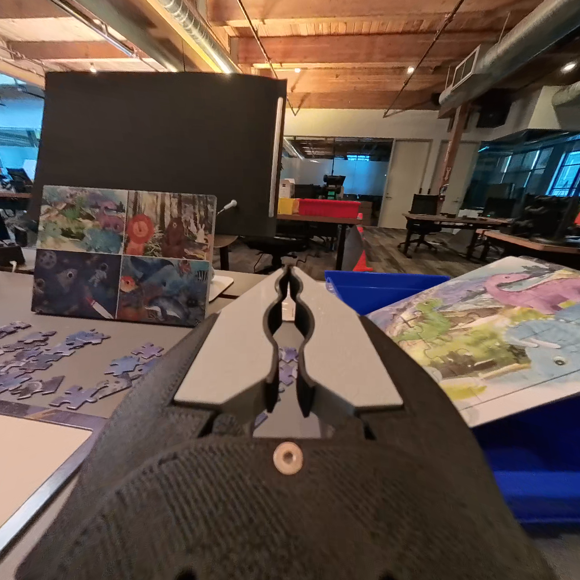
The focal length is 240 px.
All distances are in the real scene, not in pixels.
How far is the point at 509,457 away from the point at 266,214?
431 millimetres

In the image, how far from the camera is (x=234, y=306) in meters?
0.10

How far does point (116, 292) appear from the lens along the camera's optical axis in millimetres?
408

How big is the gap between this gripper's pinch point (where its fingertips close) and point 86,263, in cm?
43.1

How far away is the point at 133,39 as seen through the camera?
3.02 meters

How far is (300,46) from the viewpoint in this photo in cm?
431.3

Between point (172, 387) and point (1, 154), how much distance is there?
7995 mm

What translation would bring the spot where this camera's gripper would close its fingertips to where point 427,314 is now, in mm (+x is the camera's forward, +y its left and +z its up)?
(186, -191, -49)

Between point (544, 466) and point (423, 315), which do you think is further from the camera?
point (423, 315)

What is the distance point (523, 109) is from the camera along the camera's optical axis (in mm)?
4855

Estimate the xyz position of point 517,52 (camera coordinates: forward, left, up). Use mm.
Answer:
(2966, -2767, 2896)

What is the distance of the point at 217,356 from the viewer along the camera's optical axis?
77mm

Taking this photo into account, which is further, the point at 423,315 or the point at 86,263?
the point at 86,263

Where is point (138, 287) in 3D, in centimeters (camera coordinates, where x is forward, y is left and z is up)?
(40.7, 25.3, 0.4)

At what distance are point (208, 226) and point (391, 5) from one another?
15.244 feet

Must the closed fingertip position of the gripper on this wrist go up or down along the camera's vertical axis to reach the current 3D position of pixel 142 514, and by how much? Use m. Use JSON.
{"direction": "down", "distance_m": 0.054}

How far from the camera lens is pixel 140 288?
406 millimetres

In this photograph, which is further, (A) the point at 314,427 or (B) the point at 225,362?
(A) the point at 314,427

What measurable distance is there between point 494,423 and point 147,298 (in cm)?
49.4

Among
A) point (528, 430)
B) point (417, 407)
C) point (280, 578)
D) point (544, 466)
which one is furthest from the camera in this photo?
point (528, 430)

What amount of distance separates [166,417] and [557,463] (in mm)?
345

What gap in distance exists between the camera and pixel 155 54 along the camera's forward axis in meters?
3.41

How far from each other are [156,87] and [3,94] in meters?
8.07

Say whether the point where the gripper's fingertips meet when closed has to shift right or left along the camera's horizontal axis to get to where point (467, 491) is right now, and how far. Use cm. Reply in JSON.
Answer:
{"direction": "right", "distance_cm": 3.5}

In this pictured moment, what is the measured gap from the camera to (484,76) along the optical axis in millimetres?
3522

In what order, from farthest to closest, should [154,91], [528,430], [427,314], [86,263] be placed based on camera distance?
[154,91] > [86,263] > [427,314] > [528,430]

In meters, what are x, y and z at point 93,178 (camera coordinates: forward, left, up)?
(0.444, 0.358, 0.204)
